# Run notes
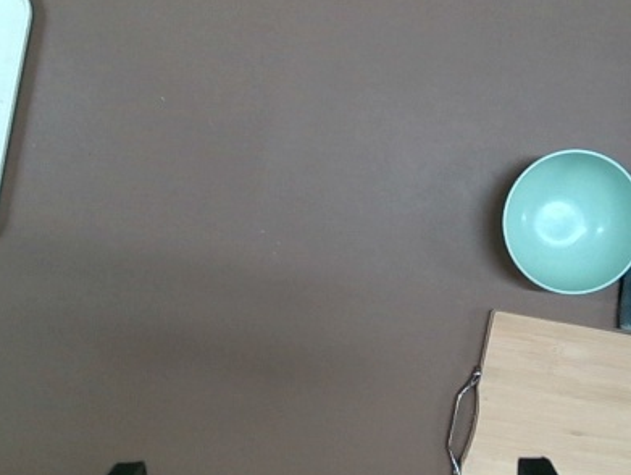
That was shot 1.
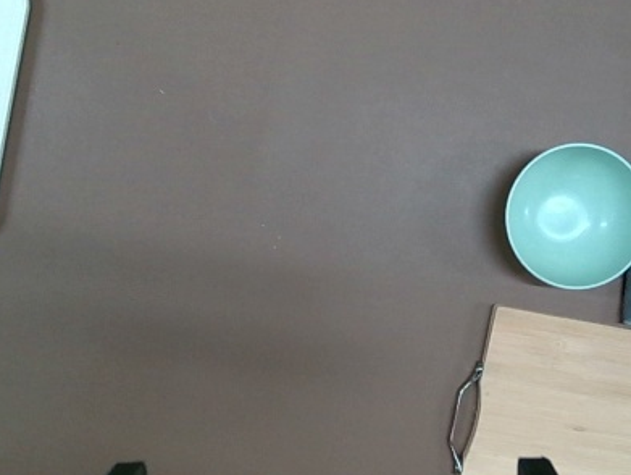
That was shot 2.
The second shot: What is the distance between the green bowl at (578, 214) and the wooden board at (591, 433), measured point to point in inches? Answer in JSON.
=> {"result_in": 8.7}
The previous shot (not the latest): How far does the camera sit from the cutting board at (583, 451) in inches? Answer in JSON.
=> {"result_in": 23.7}
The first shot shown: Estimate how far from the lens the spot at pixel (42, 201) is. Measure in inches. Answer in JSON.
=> {"result_in": 25.5}
